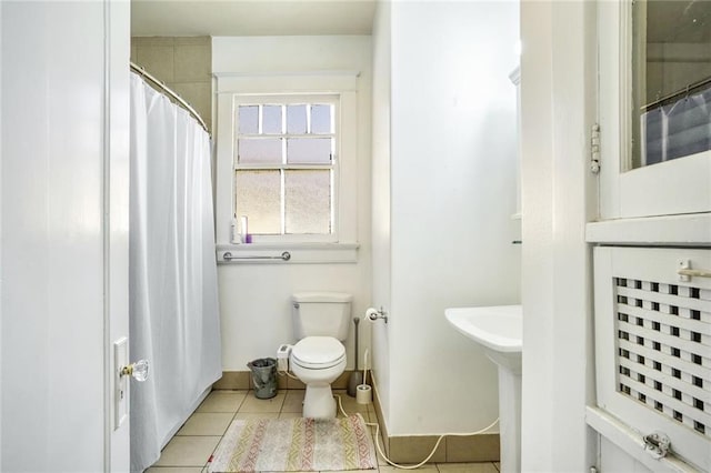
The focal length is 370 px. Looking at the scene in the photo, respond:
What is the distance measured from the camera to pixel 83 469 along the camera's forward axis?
0.64 m

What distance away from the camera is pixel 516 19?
183 cm

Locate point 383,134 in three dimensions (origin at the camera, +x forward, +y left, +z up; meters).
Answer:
(2.03, -0.16, 0.56)

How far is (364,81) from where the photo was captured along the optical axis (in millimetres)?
2738

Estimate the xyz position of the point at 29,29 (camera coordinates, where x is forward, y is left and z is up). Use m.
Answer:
(0.52, 0.46, 0.29)

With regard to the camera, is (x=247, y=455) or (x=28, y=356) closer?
(x=28, y=356)

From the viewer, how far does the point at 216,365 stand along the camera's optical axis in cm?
251

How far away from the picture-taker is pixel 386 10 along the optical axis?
1944 mm

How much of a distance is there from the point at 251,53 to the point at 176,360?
2176 millimetres

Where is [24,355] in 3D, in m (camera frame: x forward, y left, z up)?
(0.51, 0.45, -0.16)

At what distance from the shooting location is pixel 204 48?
2734 mm

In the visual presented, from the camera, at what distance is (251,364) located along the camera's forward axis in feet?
8.43

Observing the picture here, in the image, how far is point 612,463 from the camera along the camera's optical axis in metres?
0.59

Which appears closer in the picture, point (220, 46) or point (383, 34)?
point (383, 34)

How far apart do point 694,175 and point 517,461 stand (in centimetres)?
130

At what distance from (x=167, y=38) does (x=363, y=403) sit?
296cm

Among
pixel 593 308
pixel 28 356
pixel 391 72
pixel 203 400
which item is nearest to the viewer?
pixel 28 356

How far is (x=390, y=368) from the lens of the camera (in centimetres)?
178

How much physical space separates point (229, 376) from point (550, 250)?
254cm

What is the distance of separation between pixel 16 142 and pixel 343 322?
7.40 ft

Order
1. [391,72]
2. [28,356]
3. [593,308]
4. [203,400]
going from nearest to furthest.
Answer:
1. [28,356]
2. [593,308]
3. [391,72]
4. [203,400]

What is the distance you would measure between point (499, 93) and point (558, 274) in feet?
4.63

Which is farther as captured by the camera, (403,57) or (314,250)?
(314,250)
